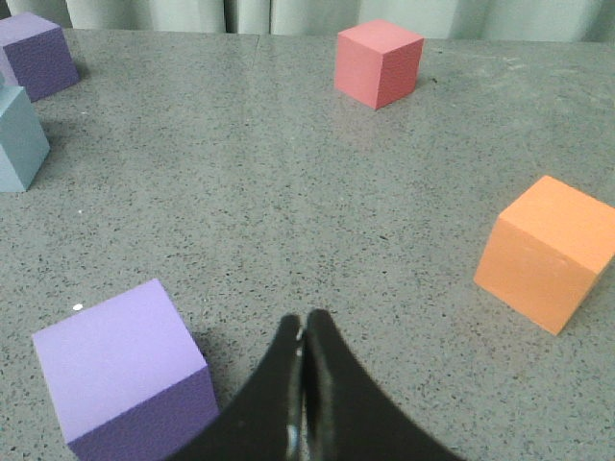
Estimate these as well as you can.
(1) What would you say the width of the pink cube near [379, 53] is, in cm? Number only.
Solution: 8.5
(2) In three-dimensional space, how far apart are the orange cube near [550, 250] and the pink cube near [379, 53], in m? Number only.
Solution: 0.258
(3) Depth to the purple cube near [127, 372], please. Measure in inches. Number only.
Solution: 8.2
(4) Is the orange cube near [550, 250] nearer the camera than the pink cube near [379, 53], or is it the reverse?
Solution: orange cube
